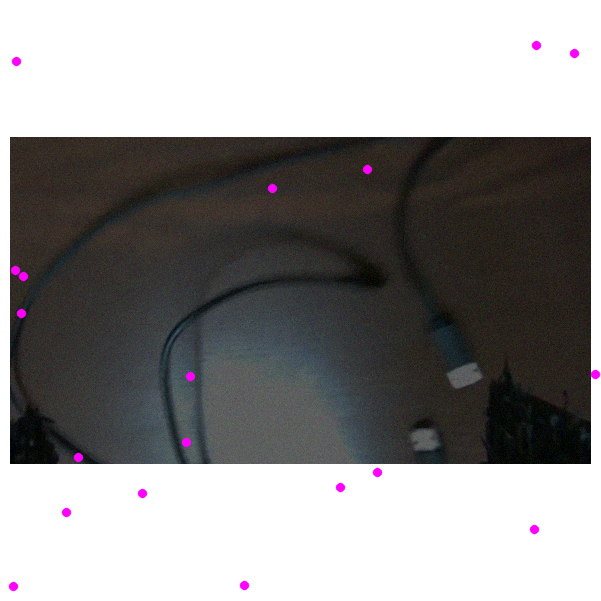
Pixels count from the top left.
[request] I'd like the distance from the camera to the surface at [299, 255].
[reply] Approximately 249 millimetres
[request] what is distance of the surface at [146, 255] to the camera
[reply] Approximately 250 millimetres
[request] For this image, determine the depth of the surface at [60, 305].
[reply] Approximately 258 millimetres
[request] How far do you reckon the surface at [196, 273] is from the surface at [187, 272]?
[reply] Approximately 6 millimetres
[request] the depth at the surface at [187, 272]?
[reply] Approximately 252 millimetres
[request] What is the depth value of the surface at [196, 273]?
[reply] Approximately 253 millimetres
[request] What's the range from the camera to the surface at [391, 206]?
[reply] Approximately 243 millimetres
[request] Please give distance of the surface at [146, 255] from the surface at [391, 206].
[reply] Approximately 143 millimetres
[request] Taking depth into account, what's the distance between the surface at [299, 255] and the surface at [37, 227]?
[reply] Approximately 161 millimetres
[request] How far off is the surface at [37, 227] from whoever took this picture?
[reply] Approximately 247 millimetres
